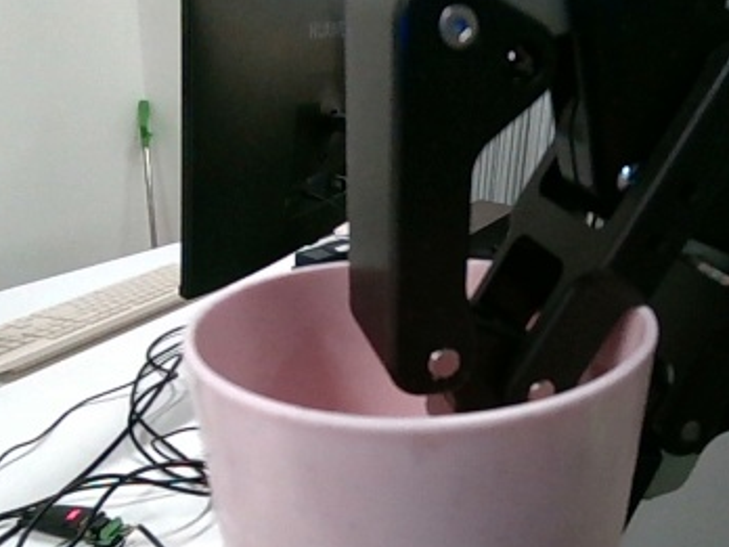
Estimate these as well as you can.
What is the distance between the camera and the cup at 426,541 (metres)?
0.089 m from the camera.
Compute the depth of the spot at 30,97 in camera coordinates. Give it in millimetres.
Its depth is about 2432 mm.
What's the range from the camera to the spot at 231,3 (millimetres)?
I'd estimate 840 mm.
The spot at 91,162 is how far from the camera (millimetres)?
Its depth is about 2609 mm.
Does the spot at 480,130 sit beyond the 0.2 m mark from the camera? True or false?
false
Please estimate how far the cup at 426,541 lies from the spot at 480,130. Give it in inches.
2.2 in or so.
